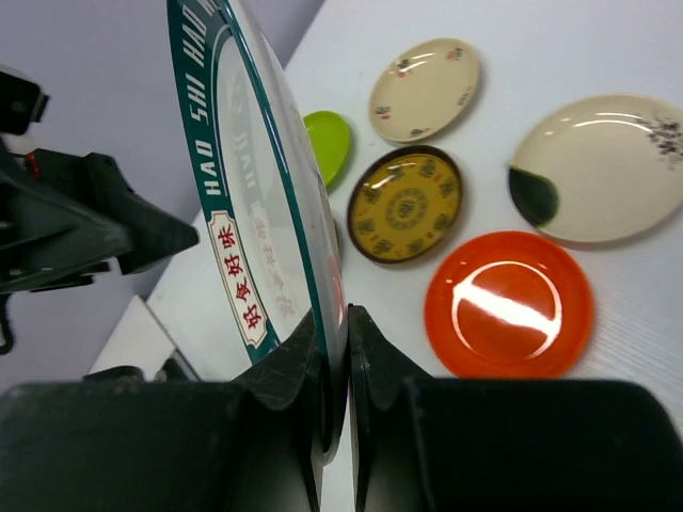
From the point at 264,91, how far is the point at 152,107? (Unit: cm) About 66.6 centimeters apart.
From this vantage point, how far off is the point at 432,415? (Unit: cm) 3.5 centimeters or so.
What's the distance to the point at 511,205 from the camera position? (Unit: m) Looks like 0.428 meters.
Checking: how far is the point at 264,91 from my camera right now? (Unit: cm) 10.3 centimeters or so.
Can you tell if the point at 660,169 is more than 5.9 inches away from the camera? Yes
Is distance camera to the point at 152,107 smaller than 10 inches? No
